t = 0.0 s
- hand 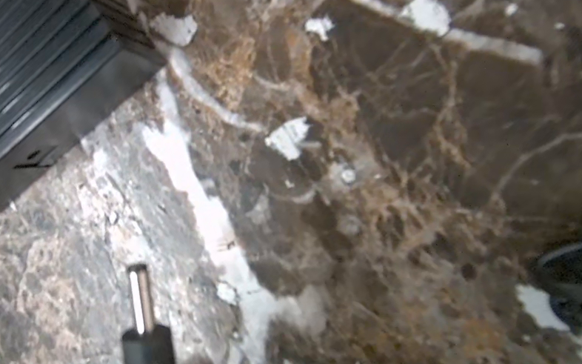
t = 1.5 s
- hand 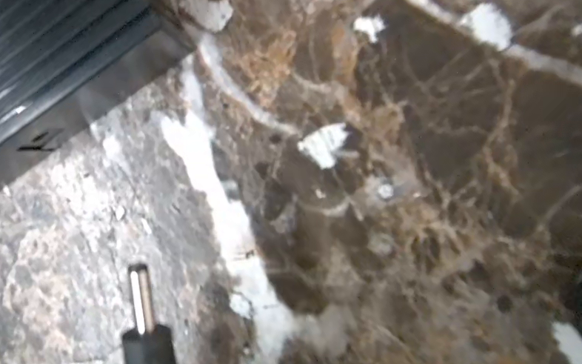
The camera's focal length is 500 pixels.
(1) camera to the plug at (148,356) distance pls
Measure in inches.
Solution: 2.8 inches
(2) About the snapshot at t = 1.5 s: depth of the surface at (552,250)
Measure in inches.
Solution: 4.7 inches
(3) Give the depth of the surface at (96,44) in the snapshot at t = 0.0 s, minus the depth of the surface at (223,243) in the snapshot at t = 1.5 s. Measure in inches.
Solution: -0.8 inches
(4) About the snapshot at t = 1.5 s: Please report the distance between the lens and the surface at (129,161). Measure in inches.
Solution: 4.6 inches
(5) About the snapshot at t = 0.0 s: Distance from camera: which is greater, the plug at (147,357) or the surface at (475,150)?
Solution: the surface at (475,150)
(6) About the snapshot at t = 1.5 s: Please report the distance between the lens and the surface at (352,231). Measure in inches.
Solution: 4.7 inches
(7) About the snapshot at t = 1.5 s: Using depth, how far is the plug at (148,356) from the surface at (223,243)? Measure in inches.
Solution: 1.9 inches
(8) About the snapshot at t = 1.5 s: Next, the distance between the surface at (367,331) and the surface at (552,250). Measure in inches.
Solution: 1.6 inches
